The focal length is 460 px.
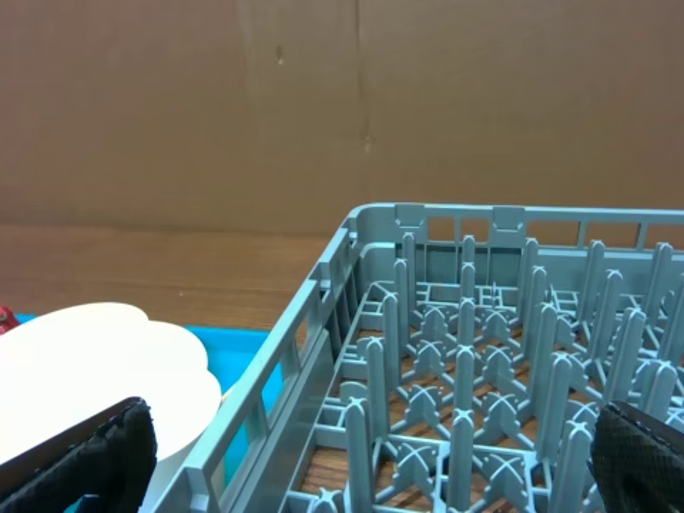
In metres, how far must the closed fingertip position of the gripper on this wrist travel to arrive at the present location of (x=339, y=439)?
0.25

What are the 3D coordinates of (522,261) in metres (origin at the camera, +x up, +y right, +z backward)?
(-0.005, 0.175, -0.436)

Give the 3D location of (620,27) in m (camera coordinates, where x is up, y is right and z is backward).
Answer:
(0.238, 0.290, -0.457)

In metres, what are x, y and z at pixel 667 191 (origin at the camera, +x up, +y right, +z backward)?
(0.076, 0.380, -0.512)

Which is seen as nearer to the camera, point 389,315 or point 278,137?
point 389,315

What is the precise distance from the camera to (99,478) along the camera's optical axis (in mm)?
80

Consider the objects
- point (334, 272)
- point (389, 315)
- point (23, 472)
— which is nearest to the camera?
point (23, 472)

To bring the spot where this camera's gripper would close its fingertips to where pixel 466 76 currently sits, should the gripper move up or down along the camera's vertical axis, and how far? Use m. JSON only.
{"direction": "up", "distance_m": 0.241}

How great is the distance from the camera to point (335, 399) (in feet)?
1.16

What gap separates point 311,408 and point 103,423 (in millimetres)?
250

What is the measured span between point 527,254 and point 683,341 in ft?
0.46

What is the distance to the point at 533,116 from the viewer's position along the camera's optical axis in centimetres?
51.8

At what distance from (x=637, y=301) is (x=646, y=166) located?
0.18 m

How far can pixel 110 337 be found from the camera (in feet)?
1.22

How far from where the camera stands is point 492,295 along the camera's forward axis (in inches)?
18.01

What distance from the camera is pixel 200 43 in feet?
1.93

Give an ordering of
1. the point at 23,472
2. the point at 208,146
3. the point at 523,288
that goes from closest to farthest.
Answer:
the point at 23,472
the point at 523,288
the point at 208,146

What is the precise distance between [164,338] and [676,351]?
413 mm

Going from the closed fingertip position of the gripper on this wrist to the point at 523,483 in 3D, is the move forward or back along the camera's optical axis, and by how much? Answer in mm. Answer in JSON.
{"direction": "forward", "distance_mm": 161}

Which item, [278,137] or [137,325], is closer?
[137,325]

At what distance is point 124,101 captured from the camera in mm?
656

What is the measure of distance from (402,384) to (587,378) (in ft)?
0.49

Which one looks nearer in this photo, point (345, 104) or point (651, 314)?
point (651, 314)

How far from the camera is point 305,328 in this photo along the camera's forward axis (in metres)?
0.36

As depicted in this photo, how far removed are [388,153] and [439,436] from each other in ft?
1.21

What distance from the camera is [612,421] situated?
85 millimetres

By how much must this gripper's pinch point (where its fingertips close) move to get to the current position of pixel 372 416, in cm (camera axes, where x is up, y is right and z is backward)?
(-6.7, 1.4, -19.7)
